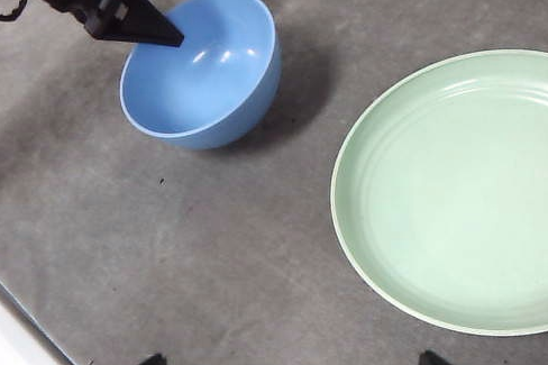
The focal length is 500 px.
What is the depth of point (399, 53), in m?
0.404
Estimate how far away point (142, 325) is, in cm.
37.8
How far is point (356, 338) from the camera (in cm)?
32.6
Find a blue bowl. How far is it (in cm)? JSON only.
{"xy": [197, 94], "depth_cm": 44.3}
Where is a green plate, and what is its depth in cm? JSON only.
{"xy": [486, 192], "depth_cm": 33.7}
